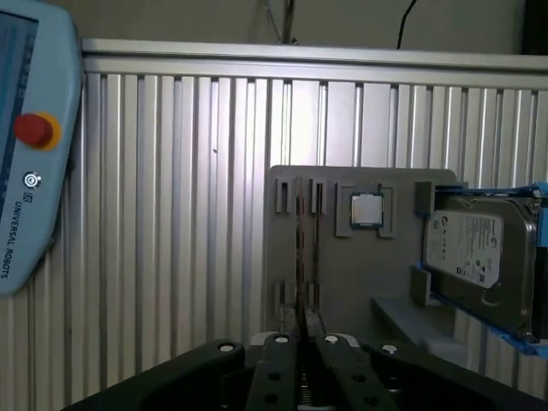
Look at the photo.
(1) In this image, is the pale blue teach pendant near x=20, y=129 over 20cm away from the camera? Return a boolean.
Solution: True
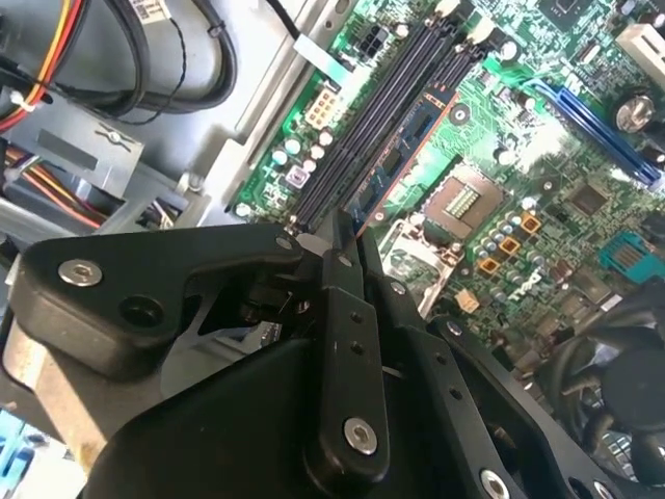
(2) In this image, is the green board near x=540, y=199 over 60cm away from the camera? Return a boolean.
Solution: False
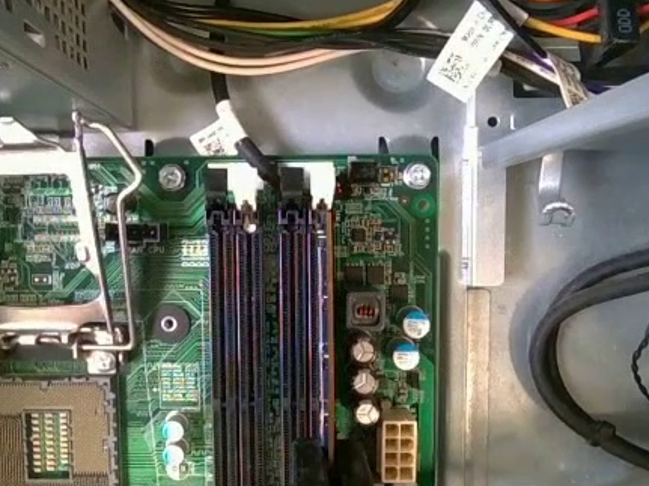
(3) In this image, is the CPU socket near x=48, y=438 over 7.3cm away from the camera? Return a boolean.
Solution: True
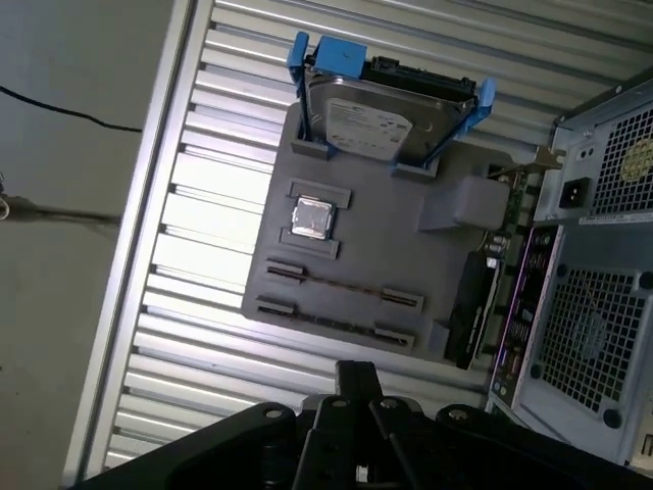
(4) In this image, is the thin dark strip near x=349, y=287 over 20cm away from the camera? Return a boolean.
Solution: True
